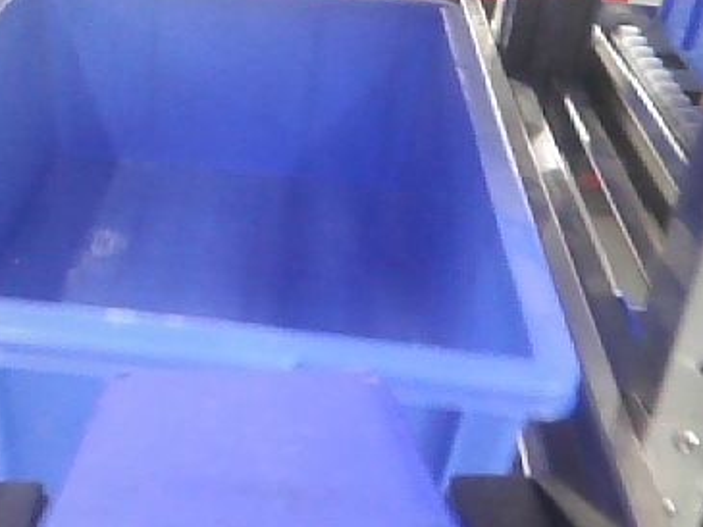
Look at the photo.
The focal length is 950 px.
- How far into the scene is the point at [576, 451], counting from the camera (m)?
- 0.609 meters.
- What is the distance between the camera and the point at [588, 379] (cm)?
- 62.3 centimeters.
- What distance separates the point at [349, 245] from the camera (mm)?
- 748 millimeters.
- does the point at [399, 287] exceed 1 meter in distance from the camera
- Nope.
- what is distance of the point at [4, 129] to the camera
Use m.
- 0.702 meters.
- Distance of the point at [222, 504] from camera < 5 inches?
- Yep.
